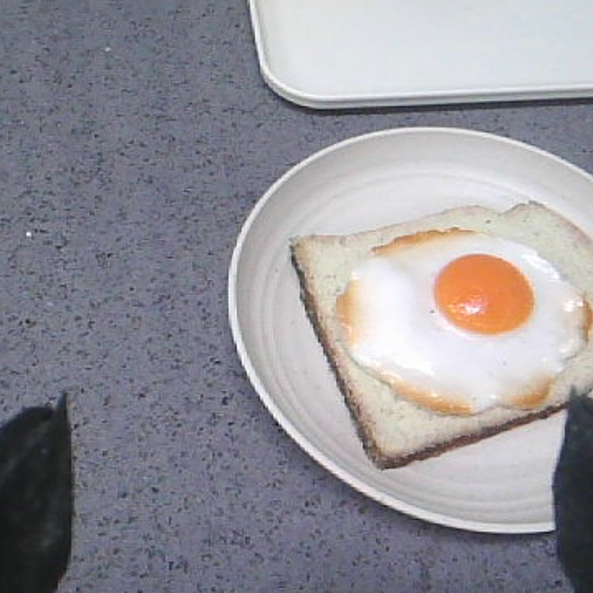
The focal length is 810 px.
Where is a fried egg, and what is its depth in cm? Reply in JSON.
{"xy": [459, 317], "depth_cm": 33.2}
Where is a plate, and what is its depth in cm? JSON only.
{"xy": [381, 178], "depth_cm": 39.6}
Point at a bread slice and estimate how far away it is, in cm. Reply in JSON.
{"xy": [400, 433], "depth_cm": 30.8}
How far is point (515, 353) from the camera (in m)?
0.327
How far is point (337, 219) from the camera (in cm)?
38.1
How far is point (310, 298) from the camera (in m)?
0.343
